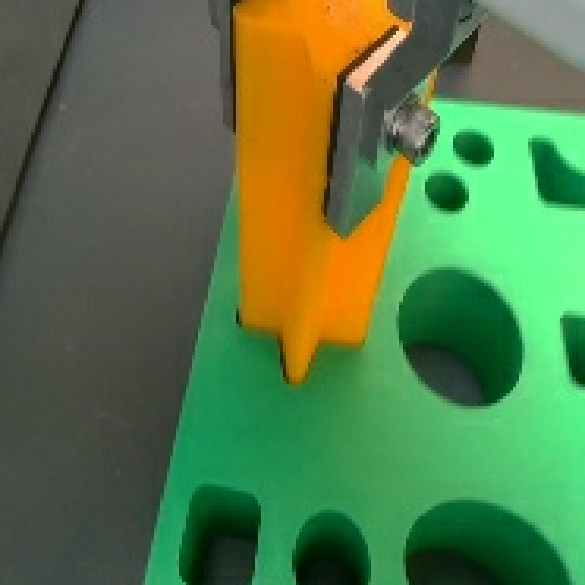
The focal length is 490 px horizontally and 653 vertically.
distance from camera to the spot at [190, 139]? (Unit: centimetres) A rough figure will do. approximately 34 cm
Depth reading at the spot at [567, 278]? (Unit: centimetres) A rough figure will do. approximately 22 cm
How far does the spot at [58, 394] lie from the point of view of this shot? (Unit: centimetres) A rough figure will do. approximately 25 cm
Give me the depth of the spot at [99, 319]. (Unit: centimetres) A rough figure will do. approximately 27 cm
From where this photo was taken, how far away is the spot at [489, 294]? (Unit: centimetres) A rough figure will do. approximately 22 cm
